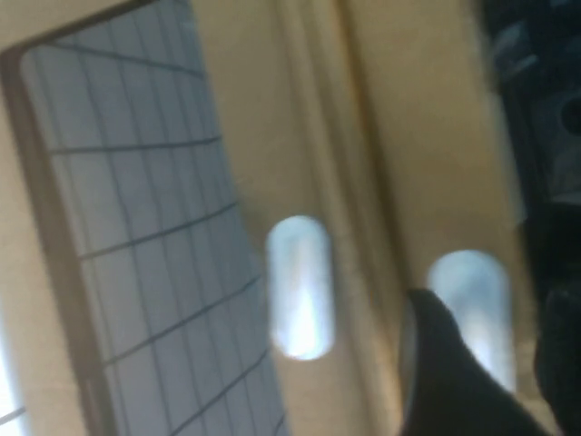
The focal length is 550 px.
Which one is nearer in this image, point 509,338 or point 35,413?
point 509,338

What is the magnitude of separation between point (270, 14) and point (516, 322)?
0.323ft

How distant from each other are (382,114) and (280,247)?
0.144 feet

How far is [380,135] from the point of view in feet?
0.46

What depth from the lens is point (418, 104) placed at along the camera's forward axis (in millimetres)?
135

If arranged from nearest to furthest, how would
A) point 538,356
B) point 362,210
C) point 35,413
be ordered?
point 538,356 < point 362,210 < point 35,413

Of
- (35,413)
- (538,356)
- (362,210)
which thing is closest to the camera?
(538,356)

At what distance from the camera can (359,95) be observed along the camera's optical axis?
139 mm

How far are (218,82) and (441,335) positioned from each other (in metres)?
0.10

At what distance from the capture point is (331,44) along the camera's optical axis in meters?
0.14

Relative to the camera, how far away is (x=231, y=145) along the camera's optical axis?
154 millimetres

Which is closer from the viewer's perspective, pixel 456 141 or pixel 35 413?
pixel 456 141

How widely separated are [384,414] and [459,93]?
0.08 meters

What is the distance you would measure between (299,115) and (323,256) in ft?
0.12

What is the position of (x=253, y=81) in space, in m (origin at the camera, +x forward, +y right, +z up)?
(0.148, -0.008, 0.039)

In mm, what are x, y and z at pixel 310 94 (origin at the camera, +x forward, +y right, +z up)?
(140, 7, 33)

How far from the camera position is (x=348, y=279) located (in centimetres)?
14.3

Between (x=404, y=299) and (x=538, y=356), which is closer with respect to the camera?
(x=538, y=356)

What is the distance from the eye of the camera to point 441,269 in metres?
0.14

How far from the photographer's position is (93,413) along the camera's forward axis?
0.628 feet

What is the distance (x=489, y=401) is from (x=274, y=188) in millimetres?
90

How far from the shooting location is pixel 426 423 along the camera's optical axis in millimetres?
66

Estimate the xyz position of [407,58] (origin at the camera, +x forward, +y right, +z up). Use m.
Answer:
(0.135, 0.030, 0.040)
